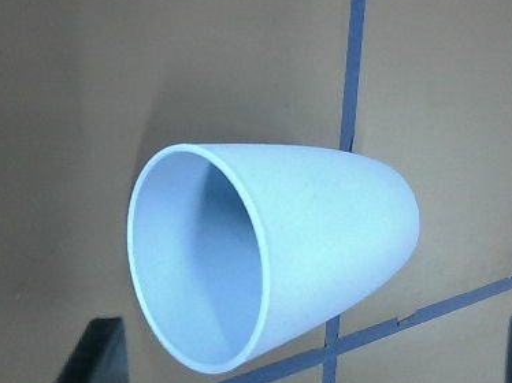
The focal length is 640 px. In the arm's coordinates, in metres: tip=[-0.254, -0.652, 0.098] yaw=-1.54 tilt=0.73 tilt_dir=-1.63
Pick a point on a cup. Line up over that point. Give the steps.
Cup: pixel (315, 241)
Spot straight below the gripper: (109, 223)
Offset right in the image ≈ 0.036 m
Offset up in the image ≈ 0.004 m
Image right, in the arm's axes = (cos(yaw), sin(yaw)) = (cos(-1.54), sin(-1.54)) = (0.031, -1.000)
Image up, in the arm's axes = (-sin(yaw), cos(yaw)) = (1.000, 0.031)
Move = offset right × image right + offset up × image up = 0.036 × (0.031, -1.000) + 0.004 × (1.000, 0.031) = (0.005, -0.036) m
Goal = tip + move = (-0.254, -0.652) + (0.005, -0.036) = (-0.249, -0.688) m
Distance to move = √(0.005² + (-0.036)²) = 0.036 m
Already lined up (within 0.02 m)? 0.036 ≥ 0.02, so no
